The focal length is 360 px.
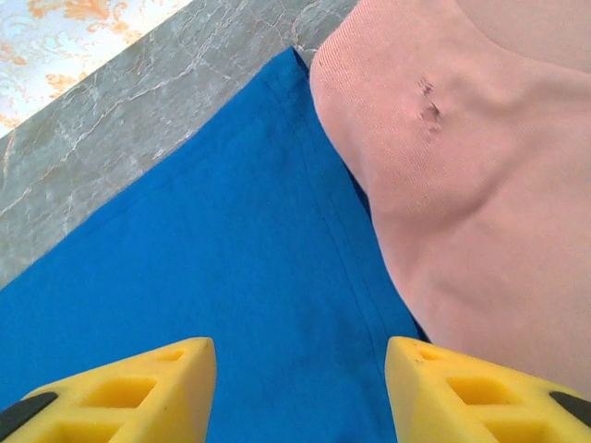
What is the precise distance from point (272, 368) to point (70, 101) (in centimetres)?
22.9

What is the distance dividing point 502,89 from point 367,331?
9.5 centimetres

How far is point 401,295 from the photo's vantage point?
12.9 centimetres

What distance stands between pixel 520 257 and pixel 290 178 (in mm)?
97

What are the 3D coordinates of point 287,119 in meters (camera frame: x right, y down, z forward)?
(-0.005, -0.046, 0.167)

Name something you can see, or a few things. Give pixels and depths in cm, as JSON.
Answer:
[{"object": "blue hem", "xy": [276, 277], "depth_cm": 16.1}]

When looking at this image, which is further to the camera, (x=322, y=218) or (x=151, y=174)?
(x=151, y=174)

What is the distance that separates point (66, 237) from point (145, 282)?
0.079 m

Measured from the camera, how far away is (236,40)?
0.193m

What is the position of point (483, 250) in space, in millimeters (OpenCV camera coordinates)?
(51, 9, 100)

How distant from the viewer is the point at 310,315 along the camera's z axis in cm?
15.1

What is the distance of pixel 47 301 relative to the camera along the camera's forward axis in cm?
22.9

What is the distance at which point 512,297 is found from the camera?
0.092 m

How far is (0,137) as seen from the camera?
0.283 m

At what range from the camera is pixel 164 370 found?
0.236 ft

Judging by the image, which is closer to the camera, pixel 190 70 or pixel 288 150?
pixel 288 150

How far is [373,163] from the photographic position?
0.115m

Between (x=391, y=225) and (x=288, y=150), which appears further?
(x=288, y=150)
